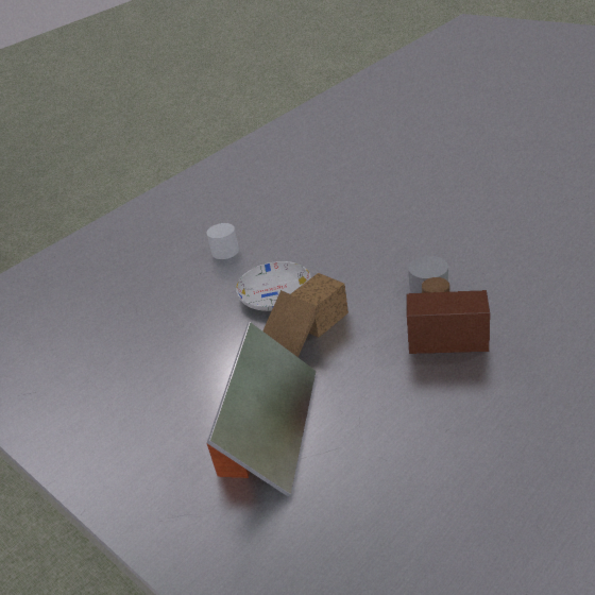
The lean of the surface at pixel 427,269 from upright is 90 degrees.
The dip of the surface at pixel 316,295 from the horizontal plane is 0 degrees.
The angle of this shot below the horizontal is 36 degrees.
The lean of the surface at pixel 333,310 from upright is 0 degrees.
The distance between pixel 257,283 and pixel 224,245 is 10cm.
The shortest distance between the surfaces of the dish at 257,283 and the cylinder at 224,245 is 8cm.
